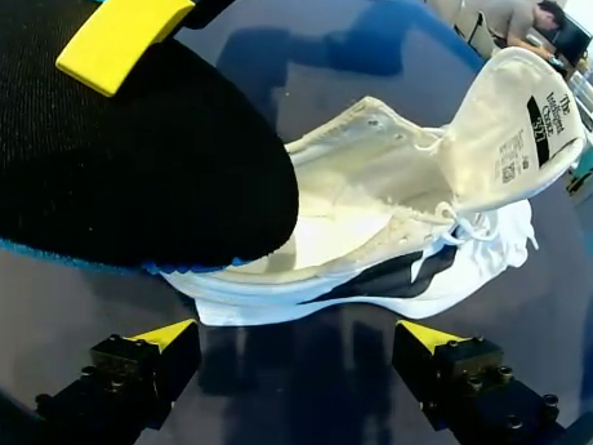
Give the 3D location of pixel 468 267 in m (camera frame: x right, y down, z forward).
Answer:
(0.114, 0.030, 0.154)

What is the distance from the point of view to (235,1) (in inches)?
17.96

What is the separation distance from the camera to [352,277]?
0.126 meters

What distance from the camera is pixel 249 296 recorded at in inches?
5.01

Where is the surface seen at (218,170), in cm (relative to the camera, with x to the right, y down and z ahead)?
(-2.2, -1.4, 7.4)

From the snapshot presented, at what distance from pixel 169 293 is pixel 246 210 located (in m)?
0.151

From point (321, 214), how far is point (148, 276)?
146 millimetres

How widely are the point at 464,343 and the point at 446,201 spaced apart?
71 millimetres

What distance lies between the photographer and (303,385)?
16.4 centimetres

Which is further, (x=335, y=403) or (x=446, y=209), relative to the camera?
(x=335, y=403)

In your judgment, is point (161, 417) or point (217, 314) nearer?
point (161, 417)

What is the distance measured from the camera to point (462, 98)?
30.8cm

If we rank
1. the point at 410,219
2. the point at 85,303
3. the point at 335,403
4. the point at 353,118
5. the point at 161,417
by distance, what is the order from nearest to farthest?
the point at 161,417 → the point at 410,219 → the point at 353,118 → the point at 335,403 → the point at 85,303

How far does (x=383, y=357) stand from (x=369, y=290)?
0.244ft

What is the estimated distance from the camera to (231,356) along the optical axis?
172 millimetres

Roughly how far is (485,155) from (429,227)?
5.4cm

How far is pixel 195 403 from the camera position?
0.155 meters

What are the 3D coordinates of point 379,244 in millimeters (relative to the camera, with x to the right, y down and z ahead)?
(32, 8, 102)

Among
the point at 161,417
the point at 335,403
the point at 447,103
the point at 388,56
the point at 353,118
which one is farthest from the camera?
the point at 388,56

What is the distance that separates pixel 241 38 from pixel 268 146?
384 mm

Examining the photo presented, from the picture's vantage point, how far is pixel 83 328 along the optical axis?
0.559ft

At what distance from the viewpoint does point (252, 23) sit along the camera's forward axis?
15.26 inches

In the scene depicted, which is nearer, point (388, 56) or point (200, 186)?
point (200, 186)
